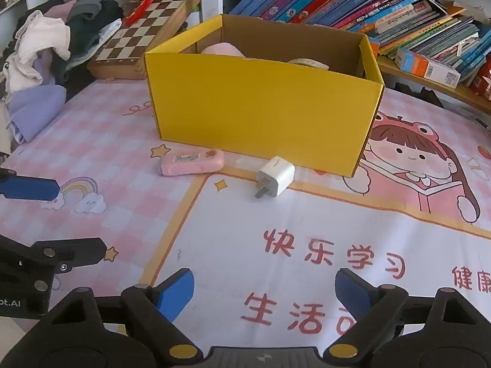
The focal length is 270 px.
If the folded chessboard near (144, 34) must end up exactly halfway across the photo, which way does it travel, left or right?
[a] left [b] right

[b]

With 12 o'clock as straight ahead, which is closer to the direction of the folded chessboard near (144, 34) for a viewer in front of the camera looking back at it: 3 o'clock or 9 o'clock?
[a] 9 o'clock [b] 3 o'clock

[b]

